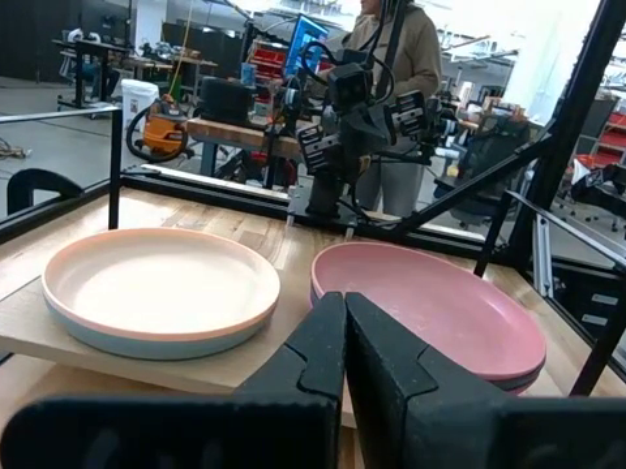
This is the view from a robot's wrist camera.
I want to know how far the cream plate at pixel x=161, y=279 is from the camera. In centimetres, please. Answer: The depth is 37.7 centimetres.
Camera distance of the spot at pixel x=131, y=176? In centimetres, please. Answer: 75.5 centimetres, roughly.
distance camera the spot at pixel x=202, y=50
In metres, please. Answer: 4.372 metres, roughly.
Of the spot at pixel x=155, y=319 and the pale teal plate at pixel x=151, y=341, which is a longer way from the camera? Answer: I'd go with the spot at pixel x=155, y=319.
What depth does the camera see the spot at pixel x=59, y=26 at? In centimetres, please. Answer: I'd estimate 454.7 centimetres.
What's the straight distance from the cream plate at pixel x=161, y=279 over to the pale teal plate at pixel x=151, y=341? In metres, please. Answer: I'd say 0.112 metres.
